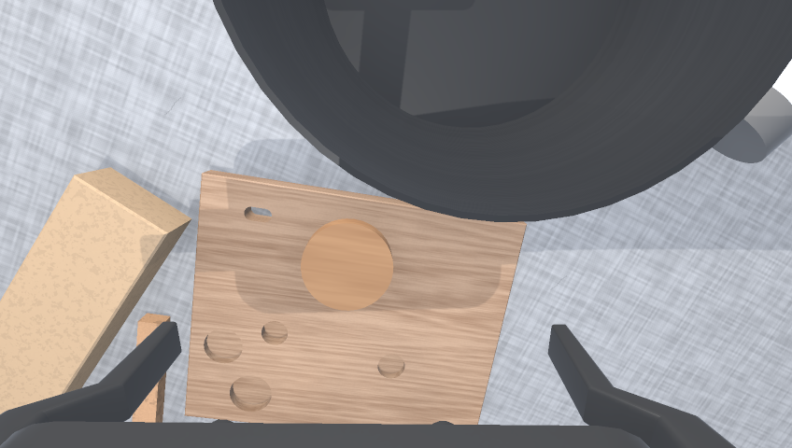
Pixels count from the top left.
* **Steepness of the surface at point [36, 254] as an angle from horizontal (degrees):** 1 deg
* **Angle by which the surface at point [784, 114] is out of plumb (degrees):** 88 deg
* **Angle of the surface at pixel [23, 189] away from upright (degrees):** 90 deg
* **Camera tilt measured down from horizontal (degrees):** 76 deg
